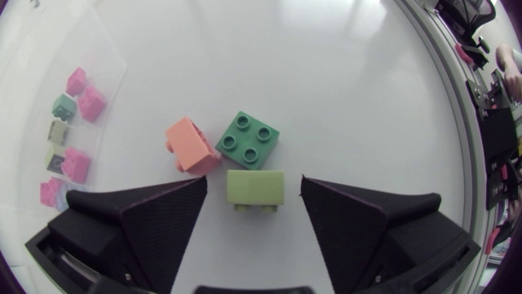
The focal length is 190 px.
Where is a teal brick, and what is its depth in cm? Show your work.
Location: (247, 143)
Endpoints: (227, 129), (269, 154)
Span in the image = √((269 - 227)² + (154 - 129)²) = 49 px
Physical span ≈ 3.2 cm
Depth = focal length × physical span / span in the image = 190 × 3.2 / 49 = 12.4 cm
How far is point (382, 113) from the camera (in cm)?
13.7
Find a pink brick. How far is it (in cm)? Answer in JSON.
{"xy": [95, 104], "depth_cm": 15.1}
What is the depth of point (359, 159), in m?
0.126
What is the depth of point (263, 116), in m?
0.144
